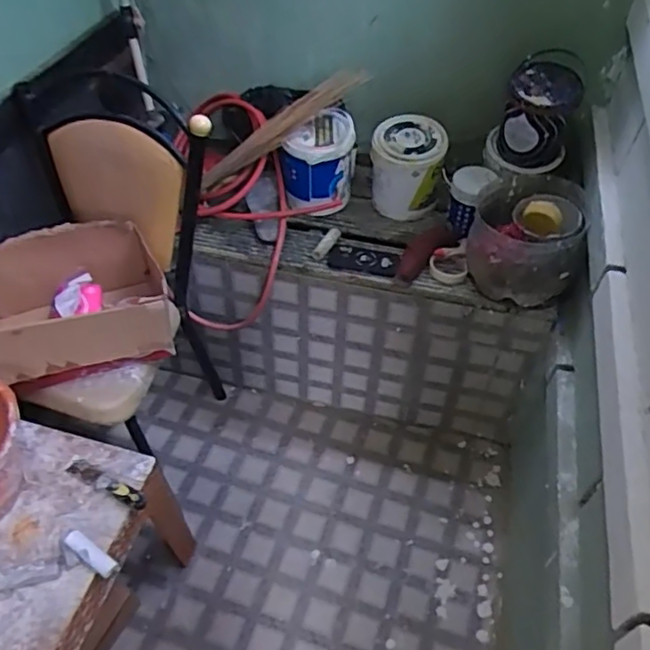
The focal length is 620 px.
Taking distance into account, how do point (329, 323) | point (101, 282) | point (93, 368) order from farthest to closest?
point (329, 323)
point (101, 282)
point (93, 368)

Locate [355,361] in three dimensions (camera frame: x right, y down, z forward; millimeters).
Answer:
(80, 96, 1636)

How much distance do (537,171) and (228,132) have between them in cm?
76.4

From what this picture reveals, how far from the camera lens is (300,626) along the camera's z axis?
1430 millimetres

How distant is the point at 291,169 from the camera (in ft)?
4.811

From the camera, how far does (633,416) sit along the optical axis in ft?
2.975

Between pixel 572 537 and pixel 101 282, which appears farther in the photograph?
pixel 101 282

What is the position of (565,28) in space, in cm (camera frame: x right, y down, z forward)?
(51.8, -63.8, 133.2)

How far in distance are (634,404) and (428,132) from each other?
805 mm

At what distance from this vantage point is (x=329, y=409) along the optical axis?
1.789 meters

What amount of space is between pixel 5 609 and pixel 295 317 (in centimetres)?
86.1

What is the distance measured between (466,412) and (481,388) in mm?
109

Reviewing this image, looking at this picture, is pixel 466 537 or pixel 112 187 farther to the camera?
pixel 466 537

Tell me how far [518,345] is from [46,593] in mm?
1098

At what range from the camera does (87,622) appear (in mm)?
1068

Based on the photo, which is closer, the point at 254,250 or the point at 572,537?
the point at 572,537

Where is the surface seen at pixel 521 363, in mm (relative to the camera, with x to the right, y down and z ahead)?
(482, 94, 1521)

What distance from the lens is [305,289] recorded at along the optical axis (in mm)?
1484

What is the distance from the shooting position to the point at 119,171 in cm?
125.0

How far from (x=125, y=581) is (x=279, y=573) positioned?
1.167 feet

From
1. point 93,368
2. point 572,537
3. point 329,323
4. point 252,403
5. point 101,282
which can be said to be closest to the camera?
point 572,537

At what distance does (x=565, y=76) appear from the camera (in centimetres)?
127.4

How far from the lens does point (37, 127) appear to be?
1208 millimetres
